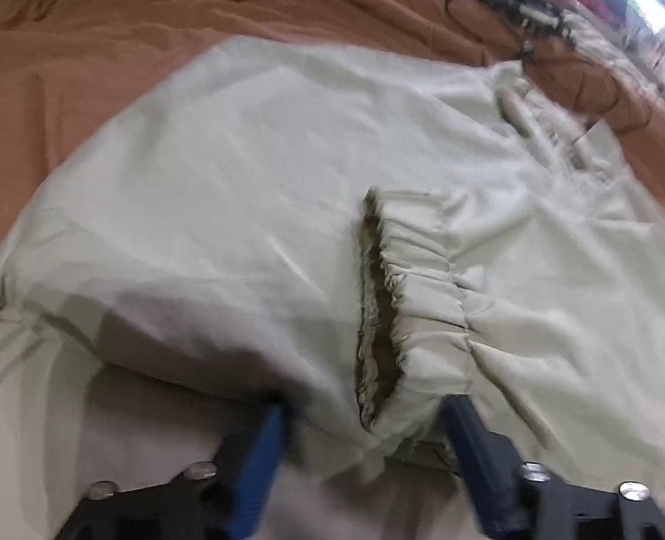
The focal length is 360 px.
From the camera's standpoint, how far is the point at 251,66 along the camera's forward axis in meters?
0.235

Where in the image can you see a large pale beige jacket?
[257,184]

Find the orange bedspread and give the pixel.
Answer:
[42,38]

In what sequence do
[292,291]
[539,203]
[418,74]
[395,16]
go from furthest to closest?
[395,16]
[418,74]
[539,203]
[292,291]

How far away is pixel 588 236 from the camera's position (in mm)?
212

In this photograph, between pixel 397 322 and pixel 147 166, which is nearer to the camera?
pixel 397 322

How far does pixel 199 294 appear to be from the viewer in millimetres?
119

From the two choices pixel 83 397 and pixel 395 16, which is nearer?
pixel 83 397

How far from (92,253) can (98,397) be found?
54 mm

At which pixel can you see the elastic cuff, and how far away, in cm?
(390, 301), 13.1 cm

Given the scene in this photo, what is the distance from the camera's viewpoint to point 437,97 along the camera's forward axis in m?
0.268

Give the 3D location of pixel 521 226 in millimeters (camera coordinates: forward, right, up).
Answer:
(202, 117, 30)

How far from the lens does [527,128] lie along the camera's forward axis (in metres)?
0.278

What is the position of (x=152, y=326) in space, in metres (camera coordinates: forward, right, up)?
(0.107, -0.060, -0.017)

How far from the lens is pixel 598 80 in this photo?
394mm

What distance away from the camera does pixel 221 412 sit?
0.109 metres

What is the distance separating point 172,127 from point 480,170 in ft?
0.649

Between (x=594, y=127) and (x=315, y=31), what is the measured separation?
1.091 ft

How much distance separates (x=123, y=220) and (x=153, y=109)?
0.272ft

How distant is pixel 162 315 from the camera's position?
0.109 metres
